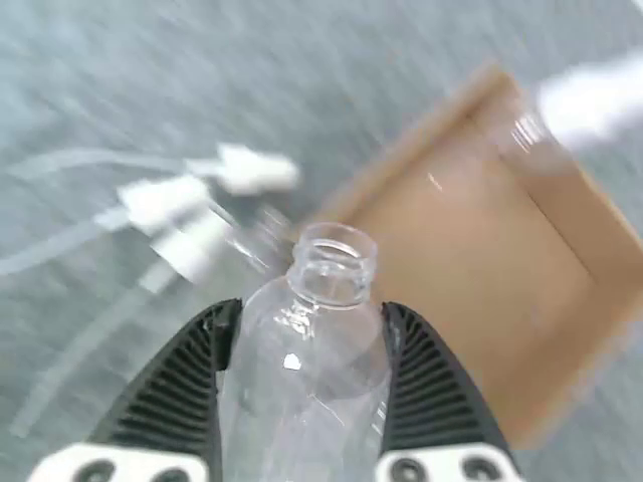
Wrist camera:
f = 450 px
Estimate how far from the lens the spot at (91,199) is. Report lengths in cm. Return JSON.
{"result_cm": 28.7}

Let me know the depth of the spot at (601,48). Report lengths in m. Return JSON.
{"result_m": 0.387}

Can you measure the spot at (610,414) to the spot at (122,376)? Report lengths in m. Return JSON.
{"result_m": 0.342}

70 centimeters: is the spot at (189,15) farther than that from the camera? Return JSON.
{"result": false}

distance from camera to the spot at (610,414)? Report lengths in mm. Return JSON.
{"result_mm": 335}

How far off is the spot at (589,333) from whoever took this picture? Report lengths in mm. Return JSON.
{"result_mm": 330}

